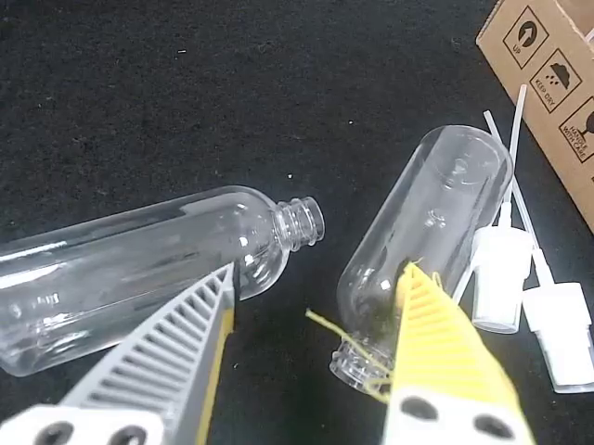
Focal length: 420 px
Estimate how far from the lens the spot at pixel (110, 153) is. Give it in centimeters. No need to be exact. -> around 20 cm
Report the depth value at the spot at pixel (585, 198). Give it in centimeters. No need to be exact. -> around 21 cm
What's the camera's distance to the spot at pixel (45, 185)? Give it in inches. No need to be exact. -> around 7 in
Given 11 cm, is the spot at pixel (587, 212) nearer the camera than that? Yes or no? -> no
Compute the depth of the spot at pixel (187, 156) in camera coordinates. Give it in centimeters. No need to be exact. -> around 20 cm
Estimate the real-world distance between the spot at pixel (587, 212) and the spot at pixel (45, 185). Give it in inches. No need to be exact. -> around 10 in
